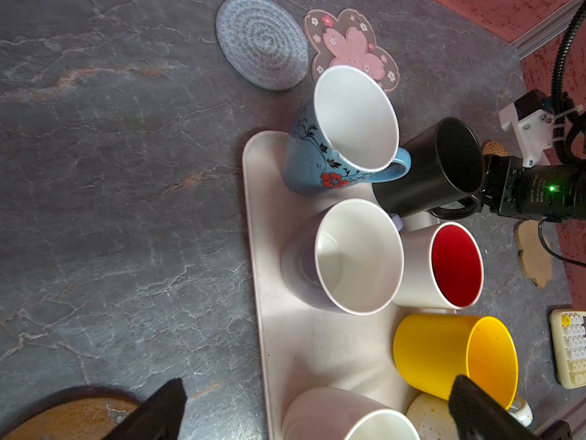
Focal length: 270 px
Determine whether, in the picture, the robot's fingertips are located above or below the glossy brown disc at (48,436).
Above
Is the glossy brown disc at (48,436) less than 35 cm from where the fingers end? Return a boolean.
True
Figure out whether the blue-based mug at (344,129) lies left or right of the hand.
right
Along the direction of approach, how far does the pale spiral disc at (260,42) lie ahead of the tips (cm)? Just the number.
29.2
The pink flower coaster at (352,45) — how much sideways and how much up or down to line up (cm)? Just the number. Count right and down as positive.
(+4.8, -14.2)
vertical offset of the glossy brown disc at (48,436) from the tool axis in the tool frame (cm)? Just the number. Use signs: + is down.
+9.6
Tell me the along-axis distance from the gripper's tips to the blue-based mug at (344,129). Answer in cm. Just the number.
21.7
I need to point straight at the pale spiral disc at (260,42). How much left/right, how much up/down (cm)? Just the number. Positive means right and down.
(-6.2, -13.4)
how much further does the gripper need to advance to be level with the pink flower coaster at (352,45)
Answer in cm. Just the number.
37.9
